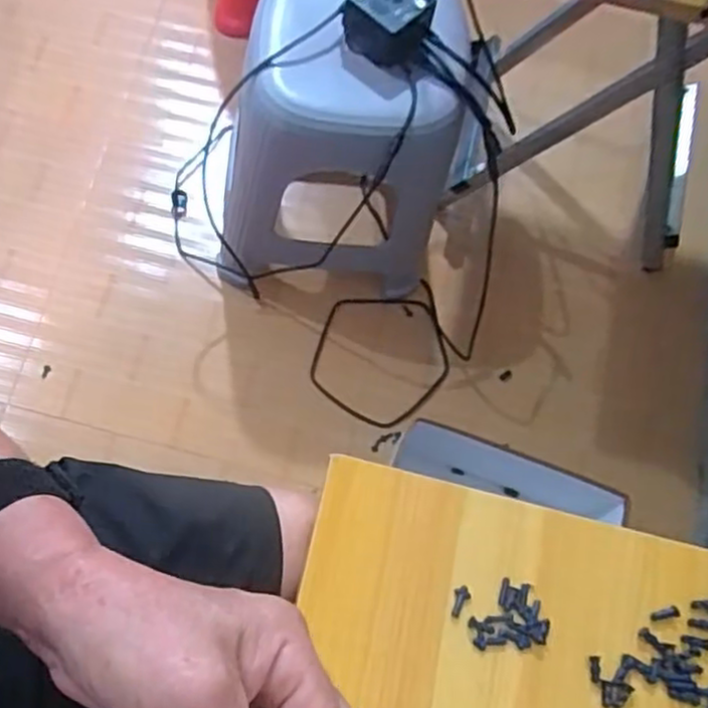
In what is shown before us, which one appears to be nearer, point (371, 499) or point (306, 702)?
point (306, 702)

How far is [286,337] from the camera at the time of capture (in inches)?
43.10

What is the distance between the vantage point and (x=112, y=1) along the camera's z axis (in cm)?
141.8

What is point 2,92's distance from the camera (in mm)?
1258

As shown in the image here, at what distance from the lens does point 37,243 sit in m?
1.109

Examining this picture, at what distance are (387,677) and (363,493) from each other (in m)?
0.118

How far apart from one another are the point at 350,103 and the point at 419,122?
9.2cm

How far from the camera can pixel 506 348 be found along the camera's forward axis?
1142mm

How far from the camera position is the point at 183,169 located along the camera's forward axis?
4.025ft

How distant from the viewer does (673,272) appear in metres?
1.280

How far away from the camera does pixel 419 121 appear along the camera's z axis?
2.978ft

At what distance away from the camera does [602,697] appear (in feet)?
1.415

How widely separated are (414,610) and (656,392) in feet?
2.689

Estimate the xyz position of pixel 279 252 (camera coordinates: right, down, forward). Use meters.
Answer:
(-0.119, -0.131, 1.039)

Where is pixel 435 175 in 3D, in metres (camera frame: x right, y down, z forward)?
(0.105, -0.253, 1.205)

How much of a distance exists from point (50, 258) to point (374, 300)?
0.519 metres

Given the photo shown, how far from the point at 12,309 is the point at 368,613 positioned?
84.5cm

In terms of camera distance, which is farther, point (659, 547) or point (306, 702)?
point (659, 547)

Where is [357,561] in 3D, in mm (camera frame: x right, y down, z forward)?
(0, 138, 445)

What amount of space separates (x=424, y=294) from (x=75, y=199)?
592mm
